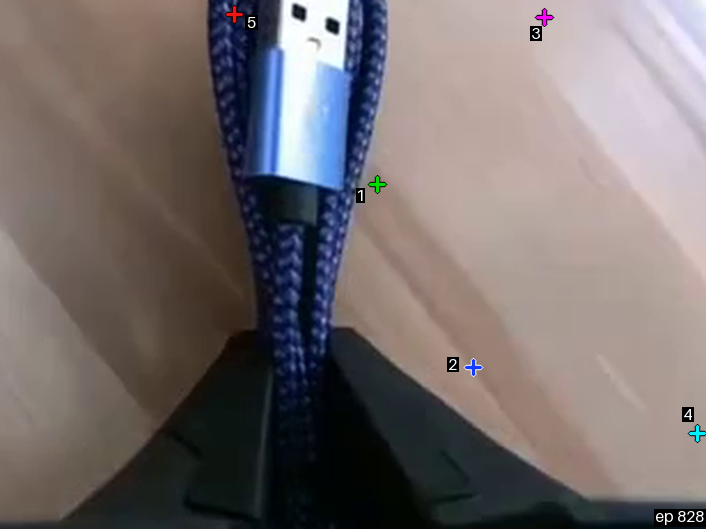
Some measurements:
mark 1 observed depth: 11.8cm
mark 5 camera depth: 9.6cm
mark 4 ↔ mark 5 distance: 10.2cm
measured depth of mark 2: 12.1cm
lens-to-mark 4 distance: 13.5cm
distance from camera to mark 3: 13.1cm
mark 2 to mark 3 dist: 6.1cm
